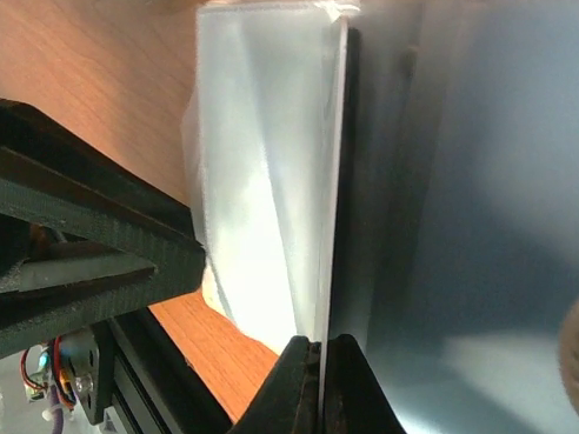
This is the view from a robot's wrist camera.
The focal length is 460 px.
The point at (212,121): more than 0.4m from the lens or not? Reply YES or NO. Answer: NO
Looking at this photo, is the black credit card at (345,152) farther from the camera than the point at (88,179)? Reply YES or NO. Answer: NO
So how far away from us is the point at (33,101) in this picture? Round it. Answer: Roughly 0.34m
Give me the depth of the point at (254,88). Round it. Answer: Roughly 0.13m
What is the direct line distance between the point at (459,413) and the black credit card at (345,152)? Round it. Answer: Roughly 0.06m
What's the distance to the point at (275,226) from the camera position? Round it. Answer: Roughly 0.13m
Not the pixel distance, the real one: how far is the point at (212,121) from the point at (88,286)? Round it. Answer: Roughly 0.06m
